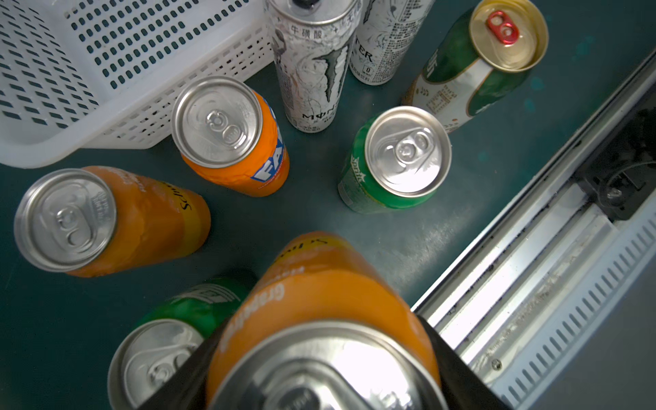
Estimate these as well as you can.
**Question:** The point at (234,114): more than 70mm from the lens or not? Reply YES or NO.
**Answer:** YES

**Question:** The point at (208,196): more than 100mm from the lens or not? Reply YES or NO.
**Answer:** YES

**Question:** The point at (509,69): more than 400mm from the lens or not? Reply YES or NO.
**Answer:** NO

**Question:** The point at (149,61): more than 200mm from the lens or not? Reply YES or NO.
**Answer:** YES

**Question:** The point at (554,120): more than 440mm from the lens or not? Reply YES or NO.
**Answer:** NO

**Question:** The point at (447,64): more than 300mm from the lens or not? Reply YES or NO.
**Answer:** NO

